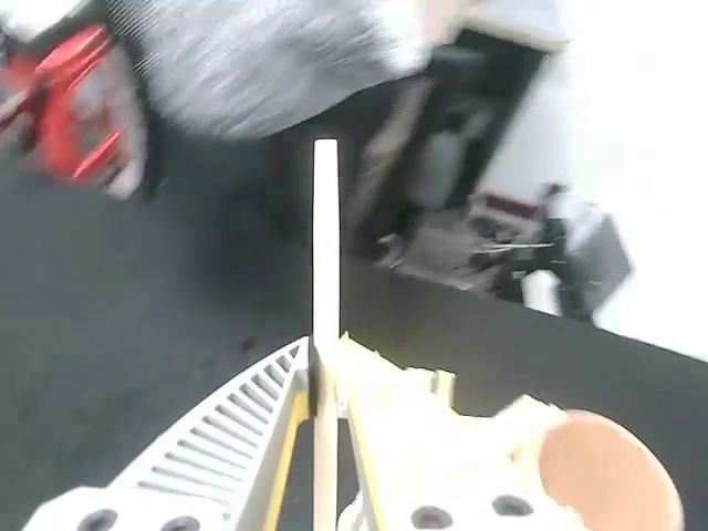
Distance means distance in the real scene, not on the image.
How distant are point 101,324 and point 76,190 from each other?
0.665 ft

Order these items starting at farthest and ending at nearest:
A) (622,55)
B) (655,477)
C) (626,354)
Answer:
1. (622,55)
2. (626,354)
3. (655,477)

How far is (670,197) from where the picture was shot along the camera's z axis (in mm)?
1037

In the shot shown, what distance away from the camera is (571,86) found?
1356 millimetres

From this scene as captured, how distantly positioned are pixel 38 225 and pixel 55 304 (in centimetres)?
11.7

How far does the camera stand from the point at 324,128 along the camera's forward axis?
0.572 metres

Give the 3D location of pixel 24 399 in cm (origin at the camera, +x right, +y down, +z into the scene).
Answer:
(-26.2, 11.6, 41.7)

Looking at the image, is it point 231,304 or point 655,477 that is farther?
point 231,304

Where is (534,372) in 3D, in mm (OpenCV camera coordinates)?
(208, 122, 544)

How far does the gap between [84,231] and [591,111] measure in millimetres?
1304

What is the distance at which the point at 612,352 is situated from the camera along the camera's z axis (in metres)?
0.587

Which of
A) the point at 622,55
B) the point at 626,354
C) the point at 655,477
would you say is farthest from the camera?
the point at 622,55

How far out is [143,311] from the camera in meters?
0.501

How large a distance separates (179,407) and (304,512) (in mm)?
138

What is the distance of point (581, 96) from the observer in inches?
53.45

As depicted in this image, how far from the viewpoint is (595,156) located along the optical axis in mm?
1352

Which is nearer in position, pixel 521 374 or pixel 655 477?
pixel 655 477

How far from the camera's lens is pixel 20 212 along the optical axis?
55.5cm

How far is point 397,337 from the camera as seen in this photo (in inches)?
21.23

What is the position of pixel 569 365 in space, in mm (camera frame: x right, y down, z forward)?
(252, 118, 560)

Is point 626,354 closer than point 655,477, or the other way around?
point 655,477

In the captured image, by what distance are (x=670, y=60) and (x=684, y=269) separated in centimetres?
51.1

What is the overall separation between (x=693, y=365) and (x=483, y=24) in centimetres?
94.5
